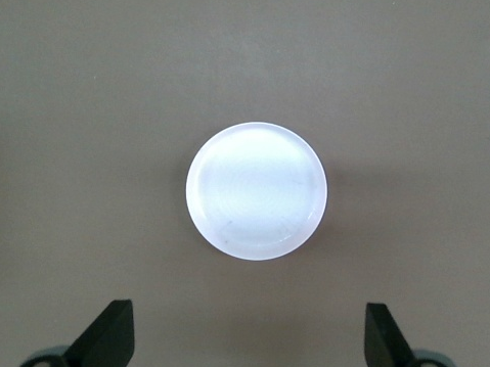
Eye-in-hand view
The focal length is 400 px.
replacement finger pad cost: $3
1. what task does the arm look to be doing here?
Unclear, maybe approaching a round object
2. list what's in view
A round white disc-like object on a plain grey-brown surface, and two dark gripper fingers at the bottom edge.
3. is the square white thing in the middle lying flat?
The white thing in the middle is round, not square.
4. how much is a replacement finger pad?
$3
